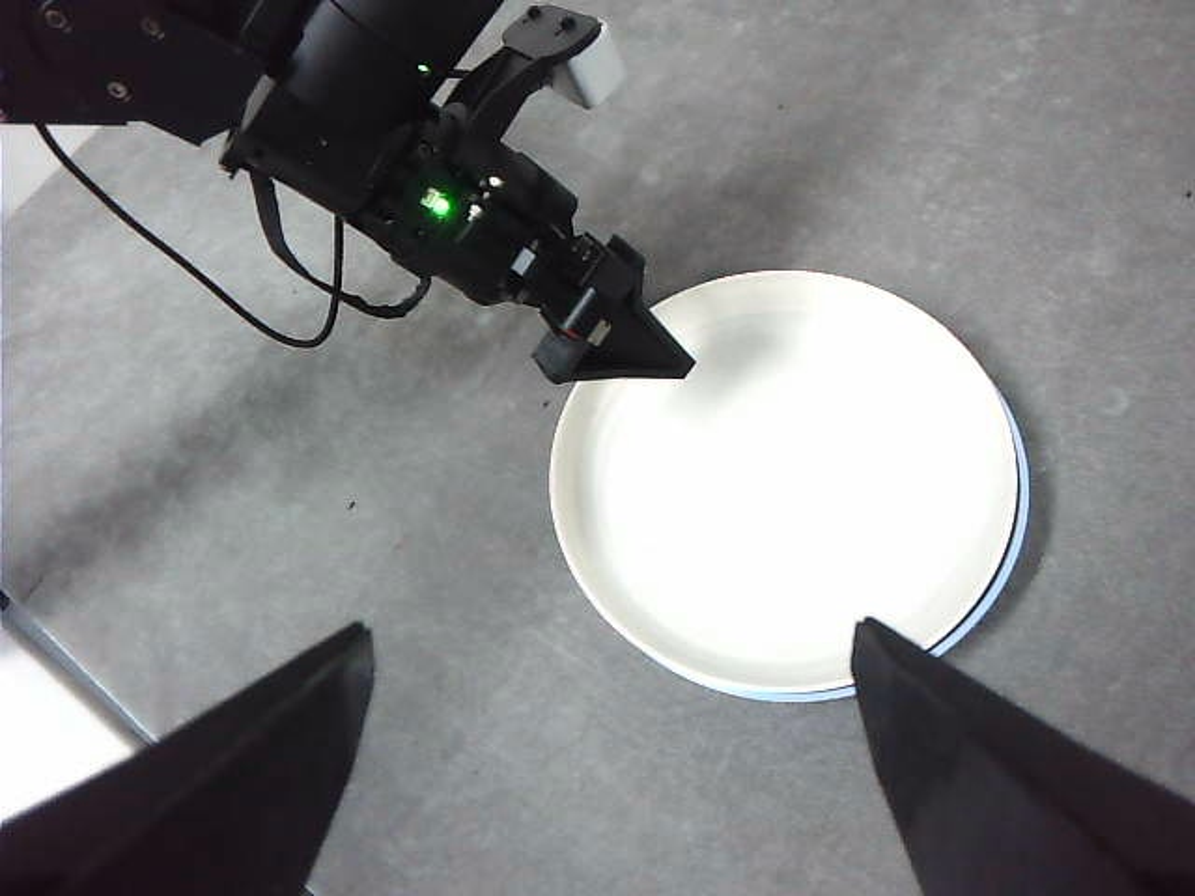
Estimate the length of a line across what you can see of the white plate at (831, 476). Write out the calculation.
Physical size ≈ 20.0 cm
Edges: (638, 645), (946, 330)
Size in the image = √((946 − 638)² + (645 − 330)²) = 441 px
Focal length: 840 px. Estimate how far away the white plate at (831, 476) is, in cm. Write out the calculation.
Depth = focal length × physical size ÷ size in the image = 840 × 20.0 ÷ 441 = 38.1 cm
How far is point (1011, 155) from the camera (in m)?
0.457
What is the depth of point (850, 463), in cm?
39.3
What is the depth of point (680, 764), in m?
0.357
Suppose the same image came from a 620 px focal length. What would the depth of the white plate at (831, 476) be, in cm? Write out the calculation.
Depth = focal length × physical size ÷ size in the image = 620 × 20.0 ÷ 441 = 28.1 cm
